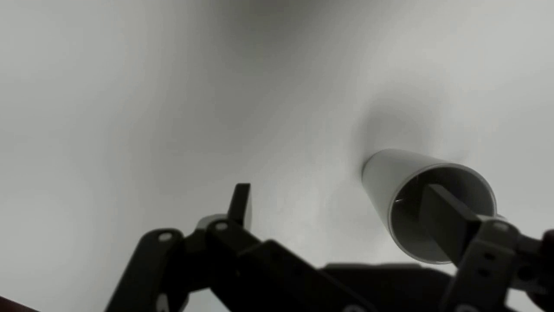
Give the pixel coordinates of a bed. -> not in frame
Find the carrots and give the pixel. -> no carrots in this image
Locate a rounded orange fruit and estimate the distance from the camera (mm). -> no rounded orange fruit in view
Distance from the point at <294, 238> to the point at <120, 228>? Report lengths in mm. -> 219 millimeters
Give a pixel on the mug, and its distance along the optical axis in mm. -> <383, 177>, 288 millimeters
